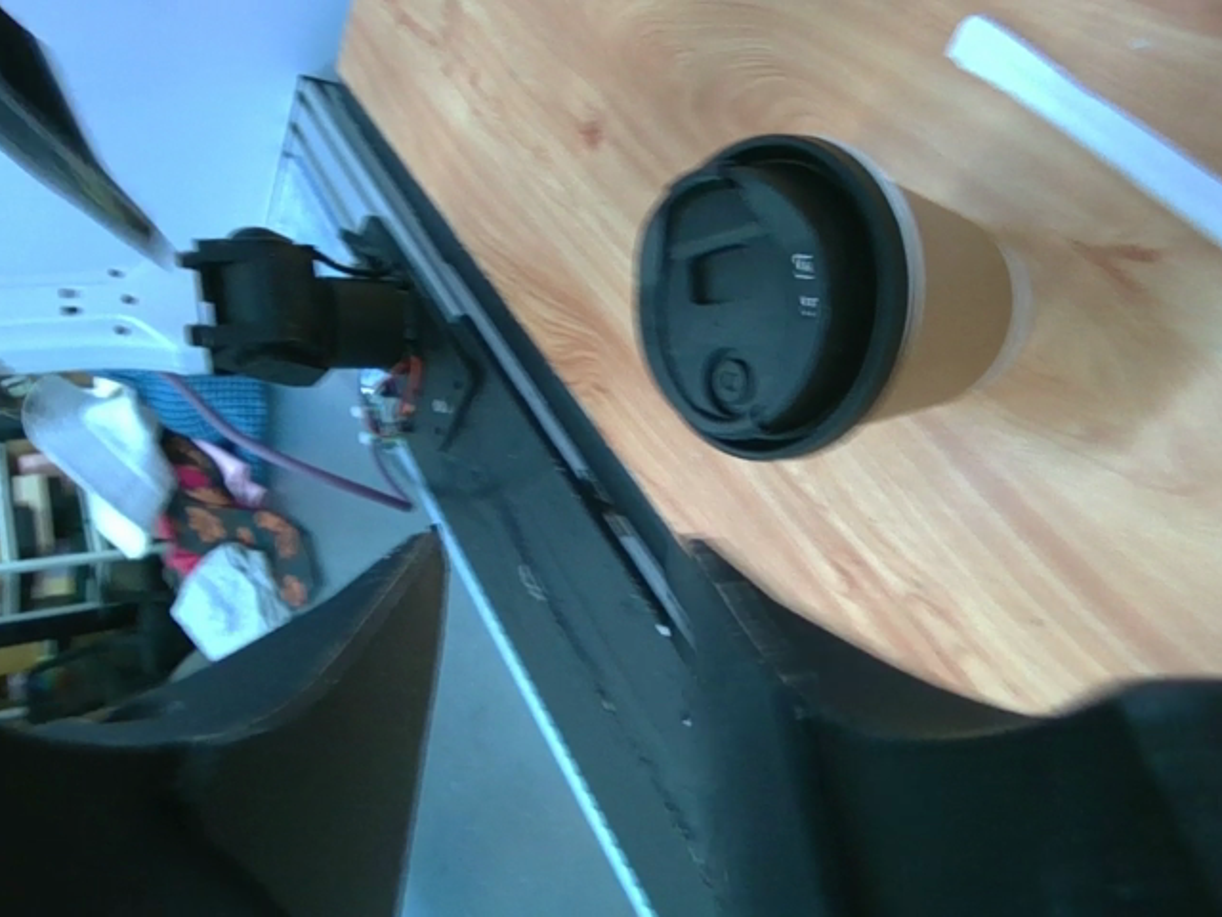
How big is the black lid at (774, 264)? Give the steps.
Actual size ≈ 8.6 cm
Endpoints: (774, 136), (774, 457)
Apparent size = 457 - 136 = 321 px
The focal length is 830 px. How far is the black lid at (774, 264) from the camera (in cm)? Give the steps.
Depth = focal length × actual size / apparent size = 830 × 8.6 / 321 = 22.2 cm
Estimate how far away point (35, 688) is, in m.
3.454
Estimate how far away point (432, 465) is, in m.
0.577
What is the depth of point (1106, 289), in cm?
24.6
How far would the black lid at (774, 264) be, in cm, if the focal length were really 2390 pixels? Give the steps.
Depth = focal length × actual size / apparent size = 2390 × 8.6 / 321 = 64.0 cm
